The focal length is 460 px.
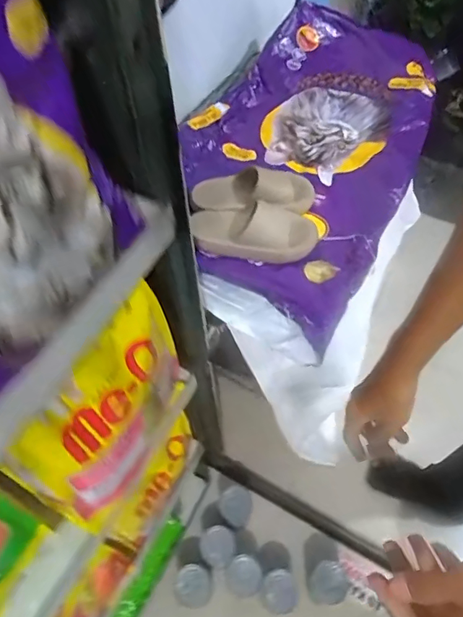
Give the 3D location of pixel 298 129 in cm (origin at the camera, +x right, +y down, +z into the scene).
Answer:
(16.3, -43.5, 111.2)

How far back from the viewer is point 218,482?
3.949 ft

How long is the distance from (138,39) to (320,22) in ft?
3.394

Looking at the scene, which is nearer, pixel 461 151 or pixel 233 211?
pixel 233 211

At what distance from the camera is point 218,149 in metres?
1.048

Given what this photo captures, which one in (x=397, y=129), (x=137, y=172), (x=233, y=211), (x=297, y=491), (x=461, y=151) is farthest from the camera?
(x=461, y=151)

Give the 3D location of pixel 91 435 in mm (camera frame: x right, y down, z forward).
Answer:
(-125, 114, 420)

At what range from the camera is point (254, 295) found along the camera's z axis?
2.777 ft

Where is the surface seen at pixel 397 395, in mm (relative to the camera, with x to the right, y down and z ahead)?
(184, 96, 522)

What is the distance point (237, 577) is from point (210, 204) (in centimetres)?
74.0

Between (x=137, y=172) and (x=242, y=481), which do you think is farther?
(x=242, y=481)

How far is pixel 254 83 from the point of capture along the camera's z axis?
118.3 cm

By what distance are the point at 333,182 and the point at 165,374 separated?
64.3cm

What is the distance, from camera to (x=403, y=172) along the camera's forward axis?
3.165ft

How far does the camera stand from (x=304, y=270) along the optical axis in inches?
33.81

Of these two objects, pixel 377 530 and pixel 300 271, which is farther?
pixel 377 530

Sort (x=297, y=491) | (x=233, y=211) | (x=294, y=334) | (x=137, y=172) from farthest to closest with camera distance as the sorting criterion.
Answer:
(x=297, y=491)
(x=233, y=211)
(x=294, y=334)
(x=137, y=172)

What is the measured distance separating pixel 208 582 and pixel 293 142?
37.91 inches

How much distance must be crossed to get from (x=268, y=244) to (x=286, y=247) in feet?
0.115

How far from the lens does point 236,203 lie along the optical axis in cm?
91.6

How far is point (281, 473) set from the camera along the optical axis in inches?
46.63

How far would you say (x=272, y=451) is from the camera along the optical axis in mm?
1212

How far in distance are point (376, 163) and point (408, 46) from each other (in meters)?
0.386
